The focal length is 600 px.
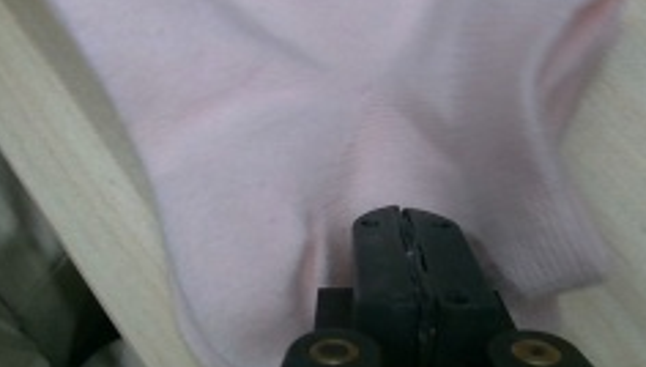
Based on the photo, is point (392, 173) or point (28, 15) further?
point (28, 15)

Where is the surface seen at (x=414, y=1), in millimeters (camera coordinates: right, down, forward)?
(16, -31, 104)

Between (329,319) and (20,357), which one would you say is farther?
(20,357)

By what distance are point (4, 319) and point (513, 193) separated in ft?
0.682

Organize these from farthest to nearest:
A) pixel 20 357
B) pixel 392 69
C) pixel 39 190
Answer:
pixel 20 357 → pixel 39 190 → pixel 392 69

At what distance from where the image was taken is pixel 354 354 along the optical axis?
0.068 metres

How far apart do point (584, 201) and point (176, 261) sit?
2.94 inches

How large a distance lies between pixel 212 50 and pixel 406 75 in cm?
3.1

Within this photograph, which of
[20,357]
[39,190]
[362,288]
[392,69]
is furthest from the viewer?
[20,357]

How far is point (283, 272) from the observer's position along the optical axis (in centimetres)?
9.2

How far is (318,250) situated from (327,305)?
12 millimetres

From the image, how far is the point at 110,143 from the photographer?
127 mm

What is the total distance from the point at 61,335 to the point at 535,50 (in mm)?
218

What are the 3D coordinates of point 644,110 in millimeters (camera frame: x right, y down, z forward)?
(62, -14, 112)

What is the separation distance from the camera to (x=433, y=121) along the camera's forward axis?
3.72 inches

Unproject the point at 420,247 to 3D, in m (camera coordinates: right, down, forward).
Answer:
(0.014, 0.009, 0.086)

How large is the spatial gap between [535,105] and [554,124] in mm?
21

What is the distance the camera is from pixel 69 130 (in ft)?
0.423

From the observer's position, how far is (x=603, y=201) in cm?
11.0

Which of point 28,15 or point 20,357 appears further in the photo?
point 20,357

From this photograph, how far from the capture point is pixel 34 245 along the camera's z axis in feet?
0.718

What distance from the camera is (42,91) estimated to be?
0.132 meters

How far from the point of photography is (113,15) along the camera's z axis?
0.323 feet
